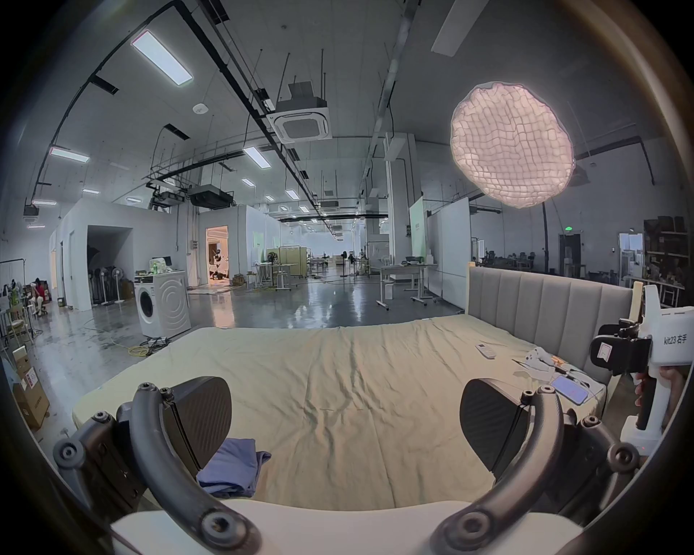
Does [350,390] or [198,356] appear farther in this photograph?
[198,356]

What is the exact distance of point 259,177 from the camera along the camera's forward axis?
6.621 meters

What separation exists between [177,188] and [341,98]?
19.681ft

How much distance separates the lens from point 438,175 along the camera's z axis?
255.53 inches

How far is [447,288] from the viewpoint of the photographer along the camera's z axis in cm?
352.7

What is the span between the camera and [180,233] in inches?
223.25

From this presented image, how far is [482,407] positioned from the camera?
6.6cm

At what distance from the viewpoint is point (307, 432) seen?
44.2cm

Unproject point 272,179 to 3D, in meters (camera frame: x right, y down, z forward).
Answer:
(-2.784, -3.696, 6.765)

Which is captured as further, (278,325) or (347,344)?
(278,325)

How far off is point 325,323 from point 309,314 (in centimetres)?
59.4

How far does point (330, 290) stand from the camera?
5437mm

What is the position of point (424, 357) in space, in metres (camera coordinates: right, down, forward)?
(0.344, 0.350, 0.833)

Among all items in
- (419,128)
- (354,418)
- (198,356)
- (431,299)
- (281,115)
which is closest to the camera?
(354,418)

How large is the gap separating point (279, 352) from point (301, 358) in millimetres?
137

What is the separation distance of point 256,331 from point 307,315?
6.919 feet

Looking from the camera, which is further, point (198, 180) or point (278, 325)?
point (198, 180)

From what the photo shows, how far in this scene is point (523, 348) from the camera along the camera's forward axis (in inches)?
28.04

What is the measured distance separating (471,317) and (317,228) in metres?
6.704

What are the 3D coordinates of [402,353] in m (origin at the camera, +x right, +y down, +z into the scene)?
(0.255, 0.345, 0.889)

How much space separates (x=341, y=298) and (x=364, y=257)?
315.3 centimetres

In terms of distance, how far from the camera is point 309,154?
6574 millimetres

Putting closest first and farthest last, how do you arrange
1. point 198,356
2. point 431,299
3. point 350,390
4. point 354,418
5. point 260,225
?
point 354,418, point 350,390, point 198,356, point 431,299, point 260,225
